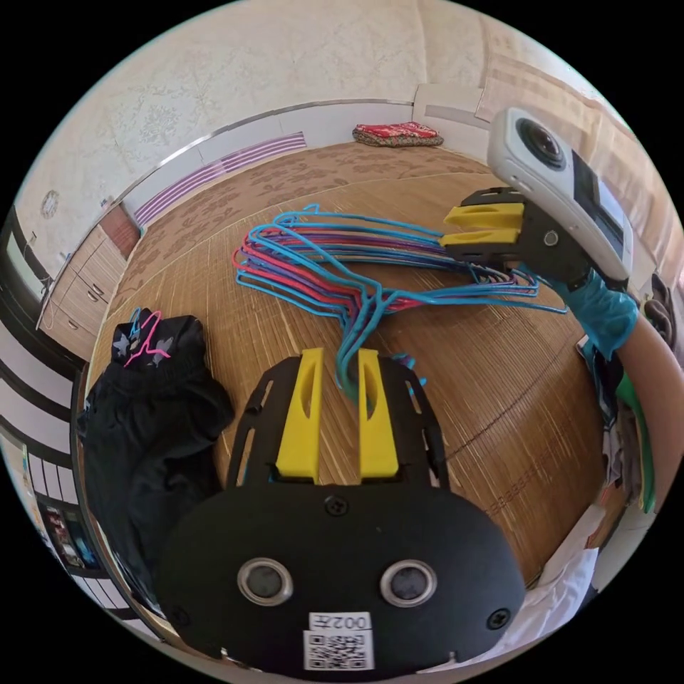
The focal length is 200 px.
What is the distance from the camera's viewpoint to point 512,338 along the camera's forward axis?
0.273 metres

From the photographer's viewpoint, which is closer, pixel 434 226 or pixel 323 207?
pixel 434 226

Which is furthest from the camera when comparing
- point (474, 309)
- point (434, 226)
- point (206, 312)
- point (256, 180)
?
point (256, 180)

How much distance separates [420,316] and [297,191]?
702 mm

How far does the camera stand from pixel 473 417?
0.226 meters

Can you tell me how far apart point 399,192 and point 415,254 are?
0.427 metres

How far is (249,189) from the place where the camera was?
74.7cm

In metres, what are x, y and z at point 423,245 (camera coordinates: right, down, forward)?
(0.130, -0.166, 0.293)

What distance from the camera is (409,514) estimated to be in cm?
4.3

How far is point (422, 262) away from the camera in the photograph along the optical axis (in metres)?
0.341

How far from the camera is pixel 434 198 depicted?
0.521 meters

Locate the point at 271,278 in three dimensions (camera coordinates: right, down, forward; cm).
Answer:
(-13.4, -12.2, 34.0)

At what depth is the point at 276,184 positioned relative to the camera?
716 millimetres

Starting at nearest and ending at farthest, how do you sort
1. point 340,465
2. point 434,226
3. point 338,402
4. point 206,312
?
point 340,465 < point 338,402 < point 206,312 < point 434,226

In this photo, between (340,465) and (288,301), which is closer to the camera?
(340,465)

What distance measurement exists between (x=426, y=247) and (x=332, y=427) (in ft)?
1.018

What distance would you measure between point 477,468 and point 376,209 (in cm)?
62.4

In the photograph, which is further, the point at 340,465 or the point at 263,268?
the point at 263,268

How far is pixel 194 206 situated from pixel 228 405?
4.301ft

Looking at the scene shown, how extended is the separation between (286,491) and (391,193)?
761 mm

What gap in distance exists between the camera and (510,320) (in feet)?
0.949

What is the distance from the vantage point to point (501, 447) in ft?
0.658

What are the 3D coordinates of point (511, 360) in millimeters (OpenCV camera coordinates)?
(266, 22, 255)
